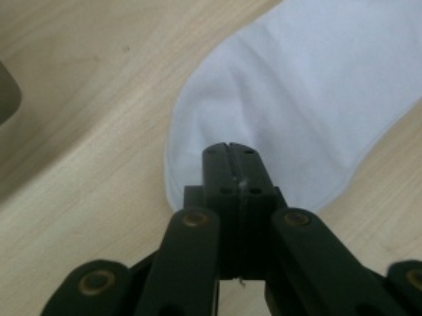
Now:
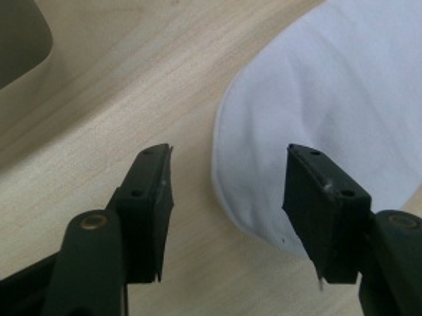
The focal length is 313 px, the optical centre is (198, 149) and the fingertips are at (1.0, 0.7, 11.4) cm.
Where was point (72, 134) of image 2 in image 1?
[47, 173]
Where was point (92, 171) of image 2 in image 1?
[68, 204]
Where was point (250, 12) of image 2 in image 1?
[193, 51]
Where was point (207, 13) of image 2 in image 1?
[155, 56]
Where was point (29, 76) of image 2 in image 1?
[4, 127]
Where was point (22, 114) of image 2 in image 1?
[1, 160]
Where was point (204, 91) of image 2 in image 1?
[158, 124]
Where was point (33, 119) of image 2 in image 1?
[12, 164]
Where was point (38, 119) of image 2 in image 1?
[16, 164]
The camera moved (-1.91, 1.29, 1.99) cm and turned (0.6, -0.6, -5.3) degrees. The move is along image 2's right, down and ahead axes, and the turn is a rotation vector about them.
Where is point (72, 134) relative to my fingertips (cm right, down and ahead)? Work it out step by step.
In image 1: (47, 173)
Lens distortion: small
With the camera's turn undone = (47, 173) rotated by (-0.6, 0.6, 5.3) degrees = (49, 162)
Disparity in y = 162 − 134 = 28 px
Pixels from centre = 162 − 149 = 13 px
Depth = (focal length × move down − pixels from centre × move ahead) ÷ disparity = (313 × 1.29 − 13 × 1.99) ÷ 28 = (403.77 − 25.87) ÷ 28 = 377.9 ÷ 28 = 13.5 cm
Right of the camera = (x − centre x) × depth ÷ focal length = (72 − 198) × 13.5 ÷ 313 = -5.4 cm
Down from the camera = (y − centre y) × depth ÷ focal length = (134 − 149) × 13.5 ÷ 313 = -0.6 cm
Offset = (right, down, depth) − fingertips = (-5.4, -0.6, 13.5) − (1.0, 0.7, 11.4) = (-6.4, -1.3, 2.1) cm
Is that point where the fingertips would close? no
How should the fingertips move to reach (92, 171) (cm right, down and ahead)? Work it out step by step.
In image 1: (68, 204)
Lens distortion: small
With the camera's turn undone = (68, 204) rotated by (-0.6, 0.6, 5.3) degrees = (67, 195)
Disparity in x = 67 − 92 = -25 px
Pixels from centre = 67 − 198 = -131 px
Depth = (focal length × move right − pixels from centre × move ahead) ÷ disparity = (313 × (-1.91) − (-131) × 1.99) ÷ (-25) = (-597.83 − (-260.69)) ÷ (-25) = -337.14 ÷ (-25) = 13.5 cm
Right of the camera = (x − centre x) × depth ÷ focal length = (92 − 198) × 13.5 ÷ 313 = -4.6 cm
Down from the camera = (y − centre y) × depth ÷ focal length = (171 − 149) × 13.5 ÷ 313 = 0.9 cm
Offset = (right, down, depth) − fingertips = (-4.6, 0.9, 13.5) − (1.0, 0.7, 11.4) = (-5.6, 0.2, 2.1) cm
Is that point where the fingertips would close? no
